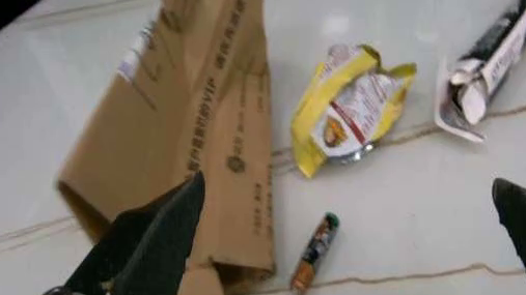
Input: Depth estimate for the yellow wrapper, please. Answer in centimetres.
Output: 22.8
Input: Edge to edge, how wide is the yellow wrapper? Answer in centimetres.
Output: 6.1
